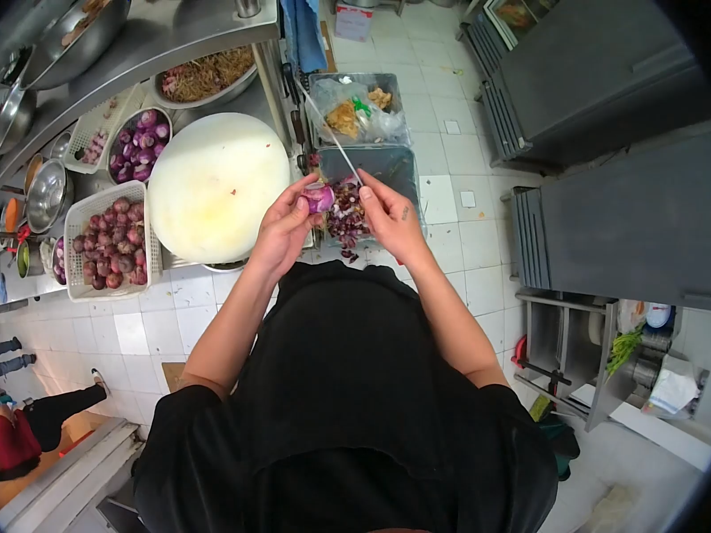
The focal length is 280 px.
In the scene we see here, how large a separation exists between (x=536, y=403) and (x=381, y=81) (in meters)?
2.36

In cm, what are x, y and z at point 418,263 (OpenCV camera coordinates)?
(9.1, -0.5, 39.0)

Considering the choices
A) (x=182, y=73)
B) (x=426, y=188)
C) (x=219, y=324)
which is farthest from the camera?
(x=426, y=188)

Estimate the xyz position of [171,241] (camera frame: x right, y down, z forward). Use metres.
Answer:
(-0.417, -0.059, 0.522)

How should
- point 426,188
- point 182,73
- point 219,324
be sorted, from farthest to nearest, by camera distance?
point 426,188, point 182,73, point 219,324

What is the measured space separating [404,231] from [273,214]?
193 millimetres

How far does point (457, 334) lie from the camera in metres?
0.39

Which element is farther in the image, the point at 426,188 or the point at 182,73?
the point at 426,188

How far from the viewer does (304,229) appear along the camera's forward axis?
43.7 cm

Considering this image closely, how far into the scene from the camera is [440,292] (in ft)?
1.31

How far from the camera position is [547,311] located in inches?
60.04

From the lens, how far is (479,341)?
0.40 meters

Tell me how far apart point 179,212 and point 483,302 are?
161.1 cm

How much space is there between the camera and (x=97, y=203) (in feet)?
1.63

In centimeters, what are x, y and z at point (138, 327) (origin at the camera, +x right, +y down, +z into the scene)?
(-135.6, 37.8, 129.3)

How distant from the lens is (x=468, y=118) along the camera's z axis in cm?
151.0

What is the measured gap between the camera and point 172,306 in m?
1.35

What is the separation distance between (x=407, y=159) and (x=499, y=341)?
1335 mm

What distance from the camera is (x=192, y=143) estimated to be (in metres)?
0.52

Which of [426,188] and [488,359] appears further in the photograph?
[426,188]

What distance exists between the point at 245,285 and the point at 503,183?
5.610 ft

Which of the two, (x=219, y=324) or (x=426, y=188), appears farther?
(x=426, y=188)

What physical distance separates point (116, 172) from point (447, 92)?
1841mm
